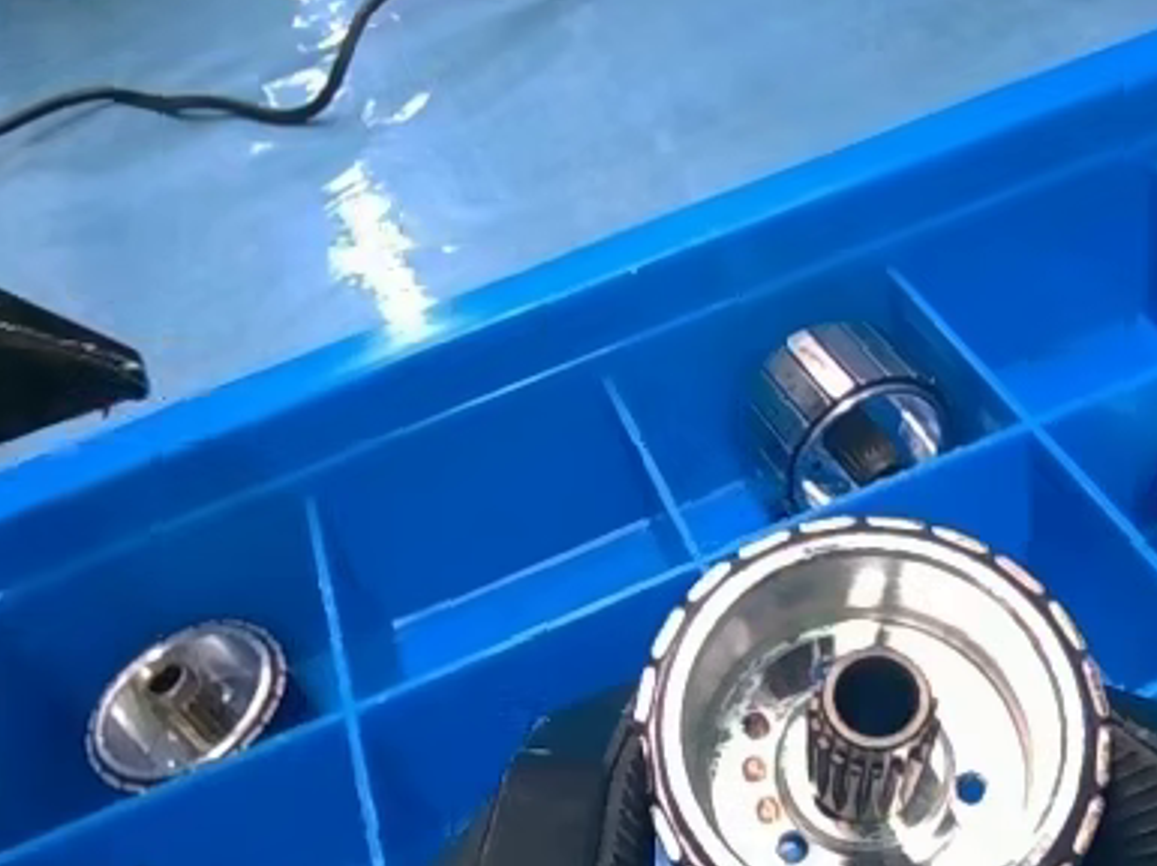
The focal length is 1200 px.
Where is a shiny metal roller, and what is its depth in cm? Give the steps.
Position in the image: (870, 708)
Endpoints: (675, 865), (1069, 623)
Apparent size = √((1069 − 675)² + (865 − 623)²) = 462 px
Real size ≈ 3.5 cm
Distance = focal length × real size ÷ apparent size = 1200 × 3.5 ÷ 462 = 9.1 cm
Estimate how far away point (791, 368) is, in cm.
19.9
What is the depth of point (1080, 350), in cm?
22.9
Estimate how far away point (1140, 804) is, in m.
0.082
